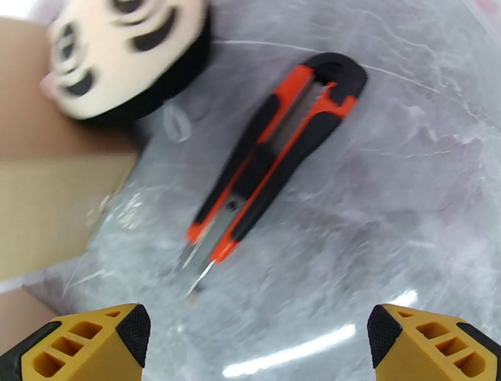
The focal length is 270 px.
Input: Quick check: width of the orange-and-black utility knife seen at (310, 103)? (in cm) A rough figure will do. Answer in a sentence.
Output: The width of the orange-and-black utility knife seen at (310, 103) is 3 cm.
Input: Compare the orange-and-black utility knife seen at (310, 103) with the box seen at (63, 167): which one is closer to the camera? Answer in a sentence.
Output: In the comparison between the orange-and-black utility knife seen at (310, 103) and the box seen at (63, 167), the closer to the camera is the box.
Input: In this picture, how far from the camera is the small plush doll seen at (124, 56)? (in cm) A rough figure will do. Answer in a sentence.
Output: The camera sees the small plush doll seen at (124, 56) at a depth of 10 cm.
